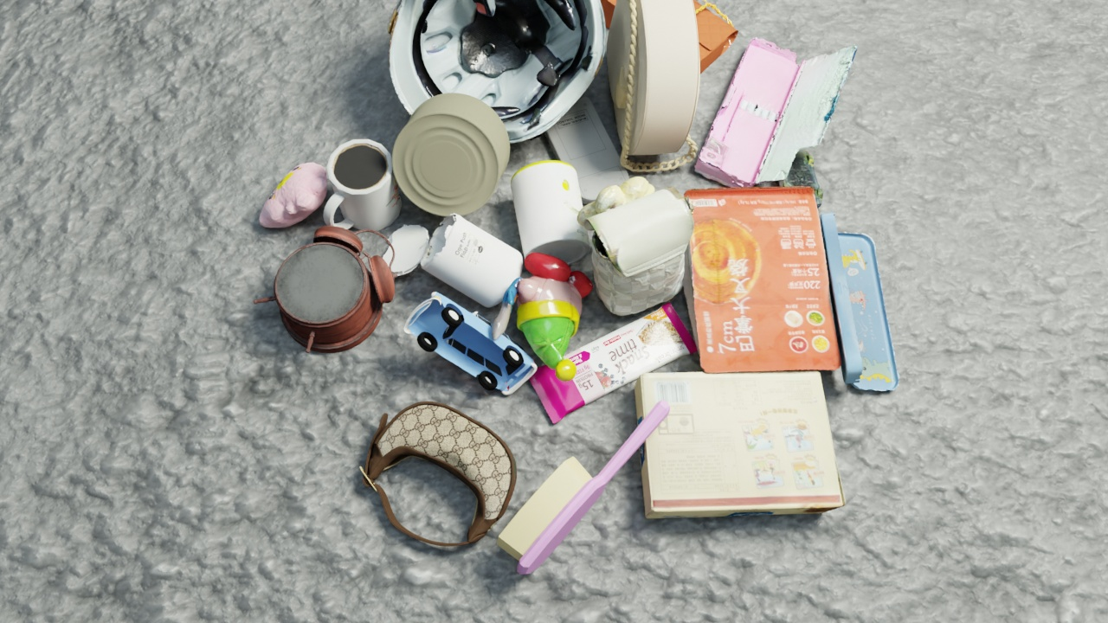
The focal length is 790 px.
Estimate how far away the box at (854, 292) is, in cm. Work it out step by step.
Edges: (832, 213), (861, 389)
Physical span ~ 21.4 cm
Span in pixels = sqrt((861 - 832)**2 + (389 - 213)**2) = 178 px
Depth = focal length * physical span / span in pixels = 790 * 21.4 / 178 = 95.0 cm
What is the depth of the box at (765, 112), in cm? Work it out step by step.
Edges: (696, 171), (855, 47)
Physical span ~ 26.5 cm
Span in pixels = sqrt((855 - 696)**2 + (171 - 47)**2) = 202 px
Depth = focal length * physical span / span in pixels = 790 * 26.5 / 202 = 103.6 cm
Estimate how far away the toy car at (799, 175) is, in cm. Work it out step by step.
Edges: (780, 181), (821, 203)
Physical span ~ 6.1 cm
Span in pixels = sqrt((821 - 780)**2 + (203 - 181)**2) = 47 px
Depth = focal length * physical span / span in pixels = 790 * 6.1 / 47 = 102.5 cm
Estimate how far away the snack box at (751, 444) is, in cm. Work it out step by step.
Edges: (643, 444), (833, 444)
Physical span ~ 20.9 cm
Span in pixels = 833 - 643 = 190 px
Depth = focal length * physical span / span in pixels = 790 * 20.9 / 190 = 86.9 cm
